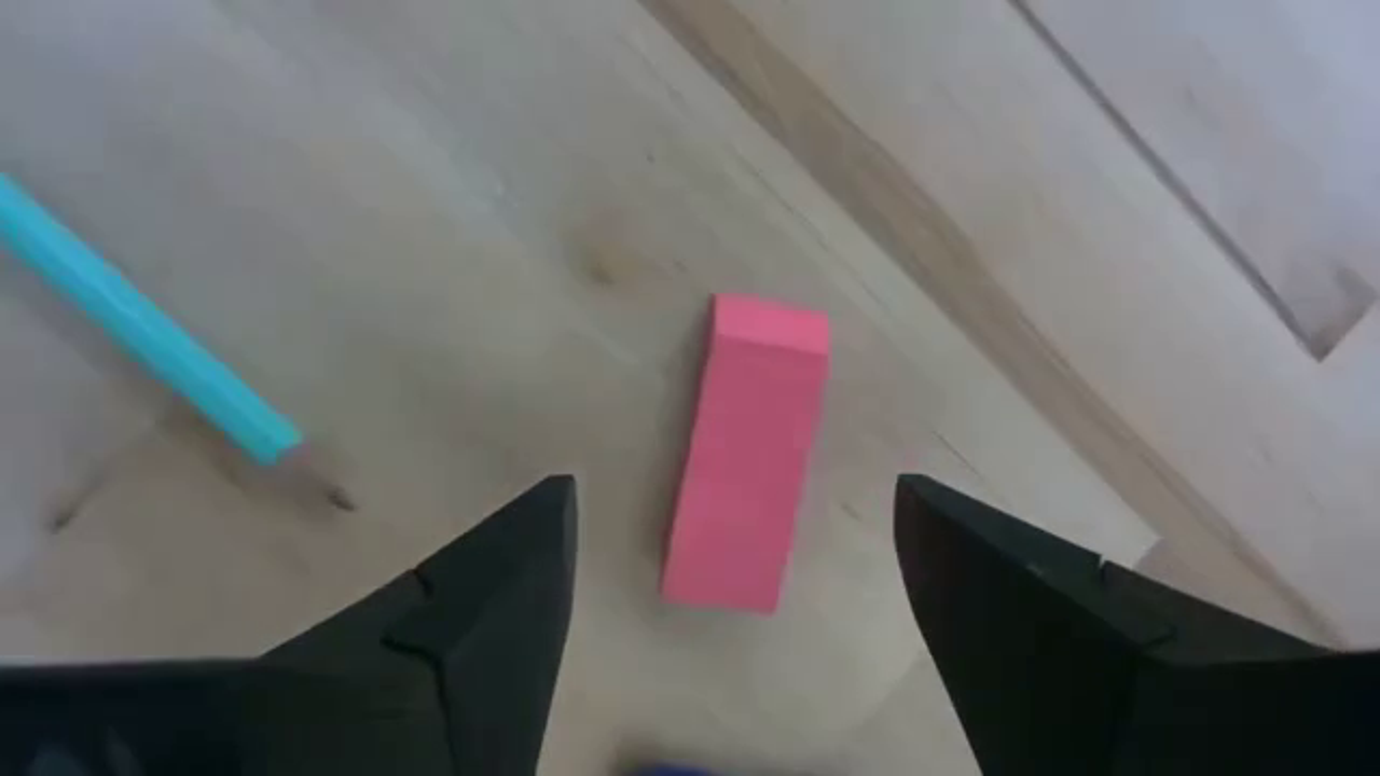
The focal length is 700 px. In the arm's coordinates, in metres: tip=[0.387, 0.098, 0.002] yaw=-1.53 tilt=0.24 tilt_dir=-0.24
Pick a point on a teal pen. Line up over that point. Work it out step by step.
Teal pen: pixel (35, 236)
Going straight down, the gripper lands at: (753, 493)
Gap right in the picture ≈ -0.105 m
Gap up in the picture ≈ 0.040 m
Picture right, in the arm's axes = (cos(yaw), sin(yaw)) = (cos(-1.53), sin(-1.53)) = (0.041, -0.999)
Picture up, in the arm's axes = (-sin(yaw), cos(yaw)) = (0.999, 0.041)
Move = gap right × picture right + gap up × picture up = -0.105 × (0.041, -0.999) + 0.040 × (0.999, 0.041) = (0.036, 0.107) m
New position = tip + move = (0.387, 0.098) + (0.036, 0.107) = (0.423, 0.205) m
Distance to move = √(0.036² + 0.107²) = 0.113 m
Lined up to begin with (within 0.02 m)? 0.113 ≥ 0.02, so no
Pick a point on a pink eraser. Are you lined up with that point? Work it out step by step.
Pink eraser: pixel (768, 337)
Going straight down, the gripper lands at: (753, 493)
Gap right in the picture ≈ 0.002 m
Gap up in the picture ≈ 0.025 m
Picture right, in the arm's axes = (cos(yaw), sin(yaw)) = (cos(-1.53), sin(-1.53)) = (0.041, -0.999)
Picture up, in the arm's axes = (-sin(yaw), cos(yaw)) = (0.999, 0.041)
Move = gap right × picture right + gap up × picture up = 0.002 × (0.041, -0.999) + 0.025 × (0.999, 0.041) = (0.025, -0.001) m
New position = tip + move = (0.387, 0.098) + (0.025, -0.001) = (0.412, 0.097) m
Distance to move = √(0.025² + (-0.001)²) = 0.025 m
Lined up (within 0.02 m)? 0.025 ≥ 0.02, so no
